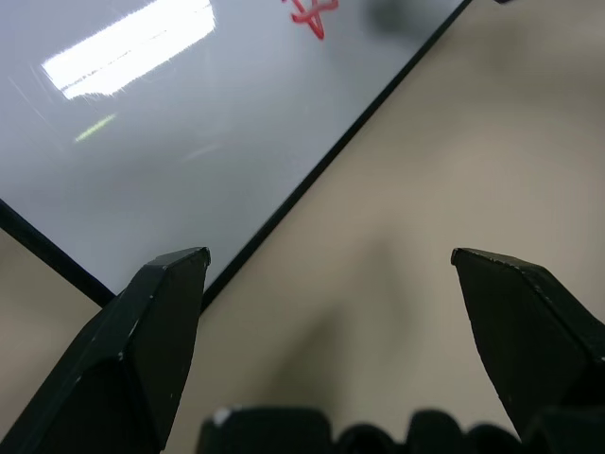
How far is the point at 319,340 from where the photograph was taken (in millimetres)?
140

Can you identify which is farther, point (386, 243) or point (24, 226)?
point (386, 243)

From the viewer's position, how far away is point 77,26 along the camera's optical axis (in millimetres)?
112

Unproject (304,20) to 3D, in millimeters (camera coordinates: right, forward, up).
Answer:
(1, 172, 97)

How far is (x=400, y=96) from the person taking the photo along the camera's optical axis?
20.5cm

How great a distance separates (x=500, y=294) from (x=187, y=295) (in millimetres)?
70

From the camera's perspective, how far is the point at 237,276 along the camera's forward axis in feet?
0.49

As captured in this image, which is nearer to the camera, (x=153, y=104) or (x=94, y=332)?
(x=94, y=332)

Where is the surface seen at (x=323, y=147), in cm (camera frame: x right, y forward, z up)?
(1.1, 18.9, 4.1)

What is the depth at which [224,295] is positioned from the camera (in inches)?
5.68

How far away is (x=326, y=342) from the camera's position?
0.14 meters

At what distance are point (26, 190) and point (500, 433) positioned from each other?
0.413 ft

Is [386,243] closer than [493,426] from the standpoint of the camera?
No

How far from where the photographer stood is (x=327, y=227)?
6.43 inches

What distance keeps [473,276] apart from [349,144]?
109 mm

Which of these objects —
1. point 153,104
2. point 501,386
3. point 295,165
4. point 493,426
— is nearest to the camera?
point 493,426

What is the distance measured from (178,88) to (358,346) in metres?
0.12

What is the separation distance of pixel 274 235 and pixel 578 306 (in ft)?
0.37

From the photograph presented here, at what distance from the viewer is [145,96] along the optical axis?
126 millimetres

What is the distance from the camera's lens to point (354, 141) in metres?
0.19

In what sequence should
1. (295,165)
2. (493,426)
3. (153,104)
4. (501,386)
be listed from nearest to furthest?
(493,426) → (501,386) → (153,104) → (295,165)

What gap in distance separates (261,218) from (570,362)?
0.12m

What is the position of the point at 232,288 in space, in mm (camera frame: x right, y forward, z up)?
(-28, 146, -23)
